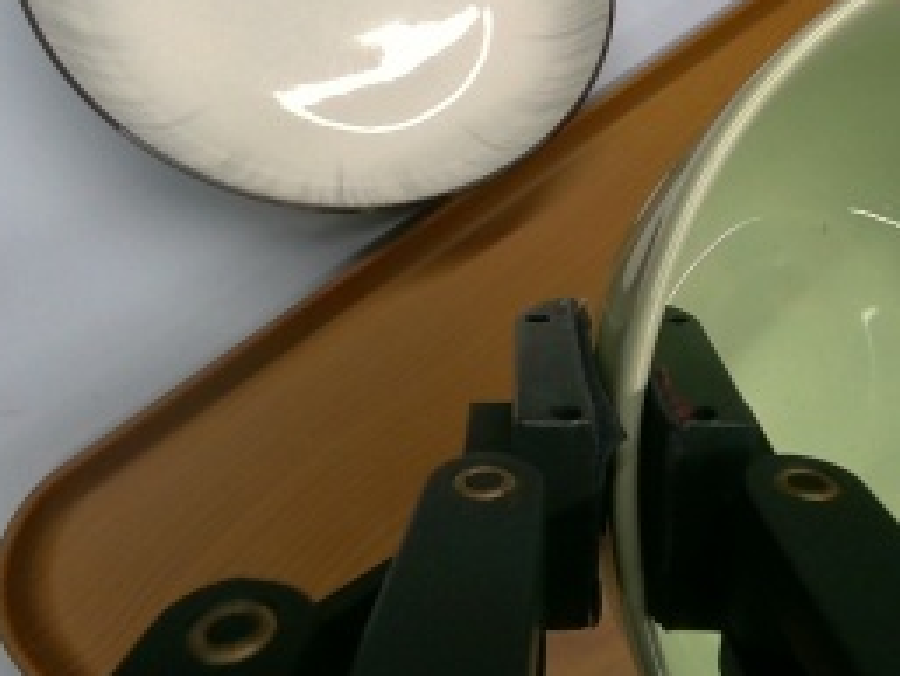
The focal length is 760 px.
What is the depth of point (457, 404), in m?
0.239
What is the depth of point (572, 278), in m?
0.260
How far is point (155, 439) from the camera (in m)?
0.212
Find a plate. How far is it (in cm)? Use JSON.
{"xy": [341, 54], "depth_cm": 25.3}
